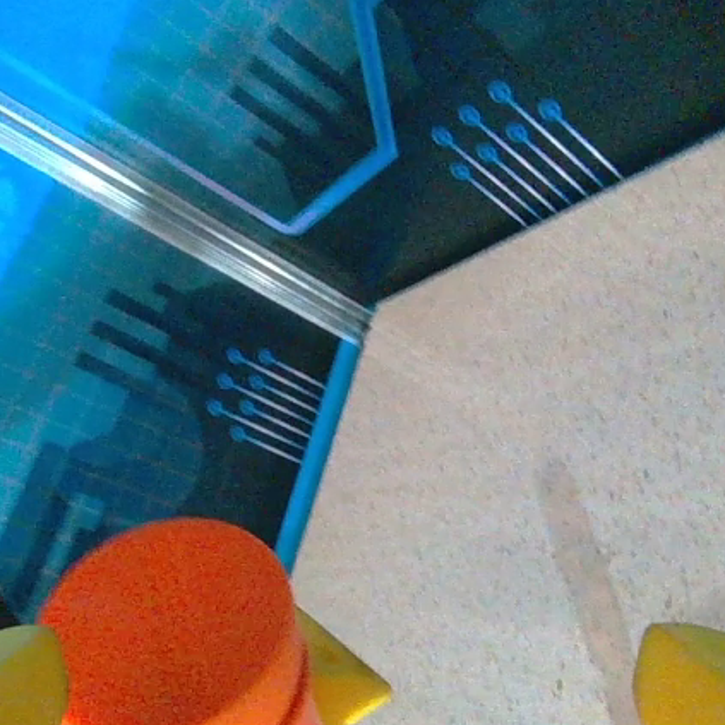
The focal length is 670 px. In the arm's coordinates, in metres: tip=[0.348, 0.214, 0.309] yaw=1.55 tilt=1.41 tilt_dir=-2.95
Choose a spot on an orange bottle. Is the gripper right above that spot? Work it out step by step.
Orange bottle: pixel (192, 720)
Where the gripper would land: right of the picture
Error right in the picture ≈ -0.038 m
Error up in the picture ≈ 0.004 m
Picture right, in the arm's axes = (cos(yaw), sin(yaw)) = (cos(1.55), sin(1.55)) = (0.021, 1.000)
Picture up, in the arm's axes = (-sin(yaw), cos(yaw)) = (-1.000, 0.021)
Move = error right × picture right + error up × picture up = -0.038 × (0.021, 1.000) + 0.004 × (-1.000, 0.021) = (-0.005, -0.038) m
Target = tip + move = (0.348, 0.214) + (-0.005, -0.038) = (0.343, 0.176) m
Distance to move = √((-0.005)² + (-0.038)²) = 0.038 m
Lined up (within 0.02 m)? 0.038 ≥ 0.02, so no
